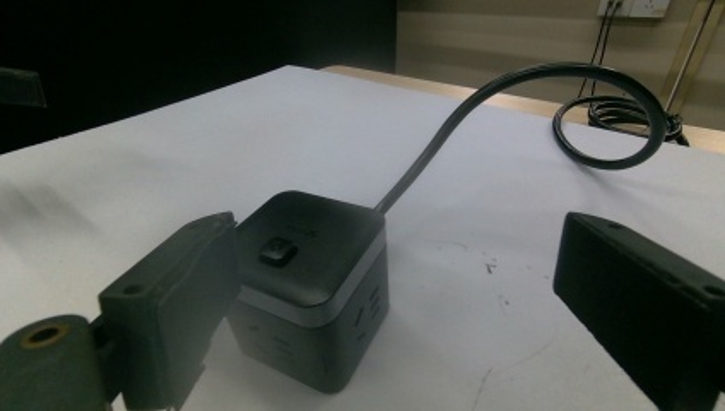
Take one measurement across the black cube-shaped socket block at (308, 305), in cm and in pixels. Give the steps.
Physical span ≈ 7.8 cm
Endpoints: (301, 380), (320, 198)
Apparent span = √((320 - 301)² + (380 - 198)²) = 183 px
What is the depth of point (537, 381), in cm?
15.2
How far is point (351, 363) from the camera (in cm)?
15.5
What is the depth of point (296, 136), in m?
0.370
